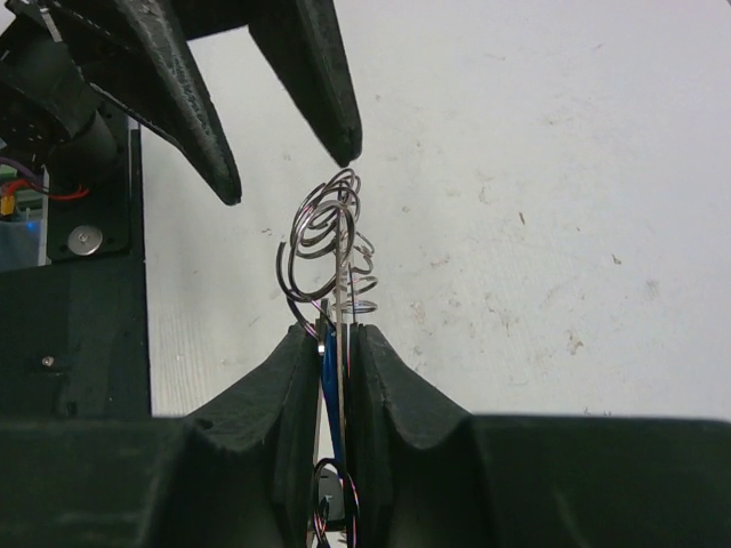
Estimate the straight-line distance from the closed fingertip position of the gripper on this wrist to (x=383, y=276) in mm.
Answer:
290

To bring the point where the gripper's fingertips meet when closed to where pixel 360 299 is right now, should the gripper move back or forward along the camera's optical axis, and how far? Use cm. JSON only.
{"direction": "forward", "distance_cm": 27.9}

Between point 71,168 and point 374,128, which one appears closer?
point 71,168

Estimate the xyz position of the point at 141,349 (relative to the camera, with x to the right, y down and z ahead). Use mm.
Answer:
(-182, 62, 394)

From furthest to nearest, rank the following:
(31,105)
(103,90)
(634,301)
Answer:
1. (634,301)
2. (31,105)
3. (103,90)

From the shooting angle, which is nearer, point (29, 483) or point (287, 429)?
point (29, 483)

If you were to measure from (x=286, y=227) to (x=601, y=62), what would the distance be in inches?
16.07

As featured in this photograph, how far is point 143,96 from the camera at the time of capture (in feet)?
0.44

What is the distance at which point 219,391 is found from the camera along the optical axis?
0.39 m

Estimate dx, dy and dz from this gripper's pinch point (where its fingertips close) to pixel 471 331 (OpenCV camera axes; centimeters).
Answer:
(9.8, 3.1, 27.5)

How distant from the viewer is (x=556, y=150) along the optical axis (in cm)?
51.0

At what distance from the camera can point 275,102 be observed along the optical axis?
50.7cm

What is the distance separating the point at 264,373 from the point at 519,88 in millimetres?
527

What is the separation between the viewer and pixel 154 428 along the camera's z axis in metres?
0.03

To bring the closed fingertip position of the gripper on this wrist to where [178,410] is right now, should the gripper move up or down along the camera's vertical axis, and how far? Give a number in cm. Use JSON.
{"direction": "down", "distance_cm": 8.8}

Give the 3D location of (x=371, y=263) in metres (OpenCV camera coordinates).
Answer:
(0.005, -0.009, 0.432)

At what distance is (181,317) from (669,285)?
433 millimetres

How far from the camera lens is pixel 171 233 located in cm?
43.8

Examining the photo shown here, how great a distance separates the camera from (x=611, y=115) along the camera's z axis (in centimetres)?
53.5

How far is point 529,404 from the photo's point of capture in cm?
40.4

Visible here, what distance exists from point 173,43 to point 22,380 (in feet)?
1.22

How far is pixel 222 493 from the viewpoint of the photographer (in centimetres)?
4.5

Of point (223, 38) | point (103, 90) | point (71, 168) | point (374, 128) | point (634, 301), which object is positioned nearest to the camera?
point (103, 90)

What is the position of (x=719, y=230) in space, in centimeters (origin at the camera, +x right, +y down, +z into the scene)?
(34.0, -4.2, 48.6)

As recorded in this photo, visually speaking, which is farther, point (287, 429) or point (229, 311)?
point (229, 311)

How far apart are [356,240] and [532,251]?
6.36 inches

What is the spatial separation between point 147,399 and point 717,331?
19.11 inches
